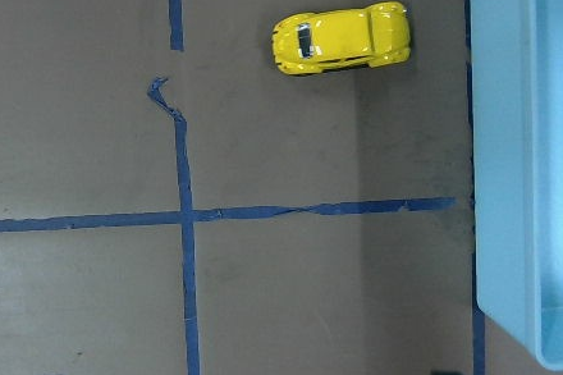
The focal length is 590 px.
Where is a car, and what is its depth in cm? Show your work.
Pixel: (312, 44)
Edge pixels: (272, 48), (408, 30)
Apparent span = √((408 − 272)² + (48 − 30)²) = 137 px
True span ≈ 10.3 cm
Distance = focal length × true span / apparent span = 590 × 10.3 / 137 = 44.4 cm
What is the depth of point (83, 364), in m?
0.49
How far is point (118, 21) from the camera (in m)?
0.48
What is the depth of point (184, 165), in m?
0.48
